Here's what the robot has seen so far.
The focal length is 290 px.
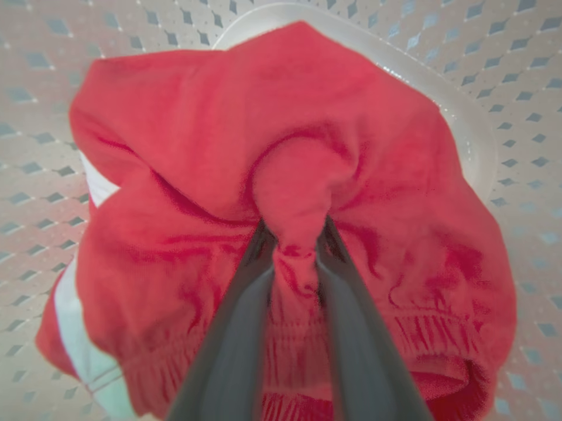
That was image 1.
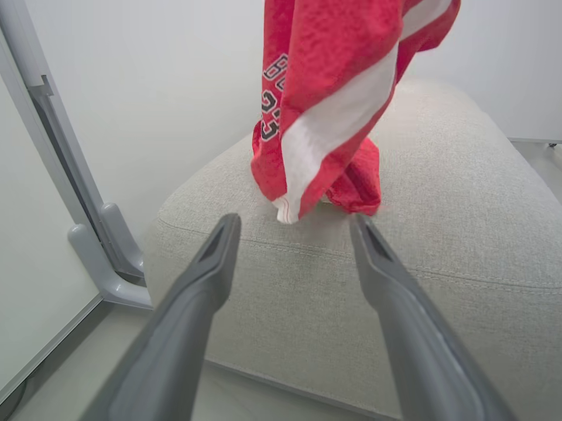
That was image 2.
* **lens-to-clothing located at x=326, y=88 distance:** 16 centimetres
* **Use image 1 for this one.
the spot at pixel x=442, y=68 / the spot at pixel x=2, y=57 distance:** 19 centimetres
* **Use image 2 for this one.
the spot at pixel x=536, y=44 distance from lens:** 94 centimetres
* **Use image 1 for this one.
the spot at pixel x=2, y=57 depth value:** 9 centimetres
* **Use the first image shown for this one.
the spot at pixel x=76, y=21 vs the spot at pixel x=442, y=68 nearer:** The spot at pixel x=76, y=21
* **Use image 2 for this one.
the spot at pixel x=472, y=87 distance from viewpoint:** 108 centimetres
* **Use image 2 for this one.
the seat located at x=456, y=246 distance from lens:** 26 centimetres
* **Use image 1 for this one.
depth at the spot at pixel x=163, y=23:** 14 centimetres
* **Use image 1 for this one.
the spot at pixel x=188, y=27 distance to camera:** 15 centimetres
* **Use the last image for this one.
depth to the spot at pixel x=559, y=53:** 93 centimetres
